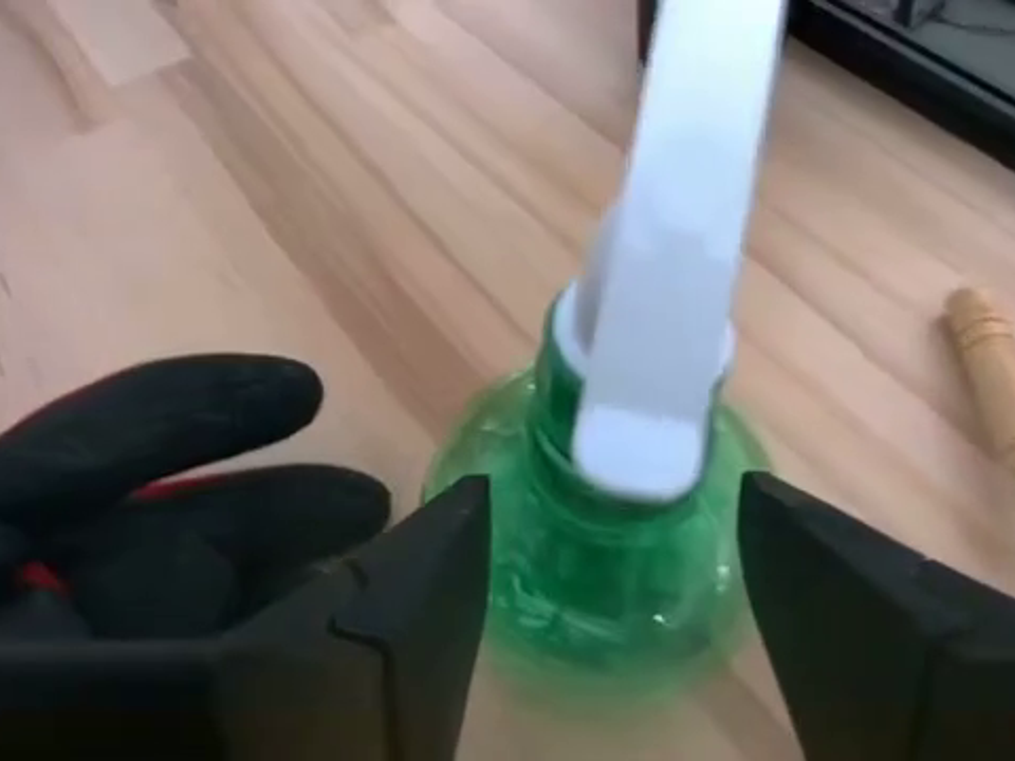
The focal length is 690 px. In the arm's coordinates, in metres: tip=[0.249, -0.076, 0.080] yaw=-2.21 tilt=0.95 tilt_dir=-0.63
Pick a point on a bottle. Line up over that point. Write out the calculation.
Bottle: pixel (614, 451)
Going straight down, the gripper lands at: (620, 502)
Offset right in the image ~ -0.004 m
Offset up in the image ~ -0.010 m, after correcting for the viewing angle (in raw pixels, the point is above the landing spot)
Image right, in the arm's axes = (cos(yaw), sin(yaw)) = (cos(-2.21), sin(-2.21)) = (-0.597, -0.803)
Image up, in the arm's axes = (-sin(yaw), cos(yaw)) = (0.803, -0.597)
Move = offset right * image right + offset up * image up = -0.004 * (-0.597, -0.803) + (-0.010) * (0.803, -0.597) = (-0.006, 0.009) m
Goal = tip + move = (0.249, -0.076) + (-0.006, 0.009) = (0.243, -0.067) m
Length of the move = sqrt((-0.006)**2 + 0.009**2) = 0.011 m
Lined up before moving (within 0.02 m)? 0.011 < 0.02, so yes
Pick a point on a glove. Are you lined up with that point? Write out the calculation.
Glove: pixel (49, 546)
Going straight down, the gripper lands at: (620, 502)
Offset right in the image ~ -0.131 m
Offset up in the image ~ 0.012 m, after correcting for the viewing angle (in raw pixels, the point is below the landing spot)
Image right, in the arm's axes = (cos(yaw), sin(yaw)) = (cos(-2.21), sin(-2.21)) = (-0.597, -0.803)
Image up, in the arm's axes = (-sin(yaw), cos(yaw)) = (0.803, -0.597)
Move = offset right * image right + offset up * image up = -0.131 * (-0.597, -0.803) + 0.012 * (0.803, -0.597) = (0.088, 0.098) m
Goal = tip + move = (0.249, -0.076) + (0.088, 0.098) = (0.337, 0.022) m
Length of the move = sqrt(0.088**2 + 0.098**2) = 0.132 m
Lined up (within 0.02 m)? 0.132 >= 0.02, so no
